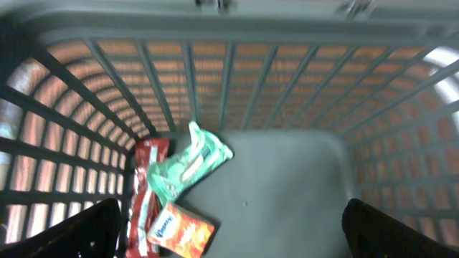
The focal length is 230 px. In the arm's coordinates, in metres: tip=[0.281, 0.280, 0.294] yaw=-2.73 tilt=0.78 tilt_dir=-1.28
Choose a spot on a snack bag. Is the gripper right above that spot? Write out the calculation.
Snack bag: at (181, 232)
Where the gripper would land: (206, 207)
Offset right in the picture ≈ -0.034 m
Offset up in the picture ≈ -0.032 m
Picture right, in the arm's axes = (cos(yaw), sin(yaw)) = (cos(-2.73), sin(-2.73)) = (-0.916, -0.400)
Picture up, in the arm's axes = (-sin(yaw), cos(yaw)) = (0.400, -0.916)
Move = offset right × picture right + offset up × picture up = -0.034 × (-0.916, -0.400) + (-0.032) × (0.400, -0.916) = (0.018, 0.043) m
Goal = tip + move = (0.281, 0.280) + (0.018, 0.043) = (0.299, 0.323) m
Length of the move = √(0.018² + 0.043²) = 0.047 m
Lined up (within 0.02 m)? 0.047 ≥ 0.02, so no
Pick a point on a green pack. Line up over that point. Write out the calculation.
Green pack: at (174, 174)
Where the gripper would land: (206, 207)
Offset right in the picture ≈ -0.047 m
Offset up in the picture ≈ 0.042 m
Picture right, in the arm's axes = (cos(yaw), sin(yaw)) = (cos(-2.73), sin(-2.73)) = (-0.916, -0.400)
Picture up, in the arm's axes = (-sin(yaw), cos(yaw)) = (0.400, -0.916)
Move = offset right × picture right + offset up × picture up = -0.047 × (-0.916, -0.400) + 0.042 × (0.400, -0.916) = (0.060, -0.020) m
Goal = tip + move = (0.281, 0.280) + (0.060, -0.020) = (0.341, 0.260) m
Length of the move = √(0.060² + (-0.020)²) = 0.063 m
Lined up already (within 0.02 m)? 0.063 ≥ 0.02, so no
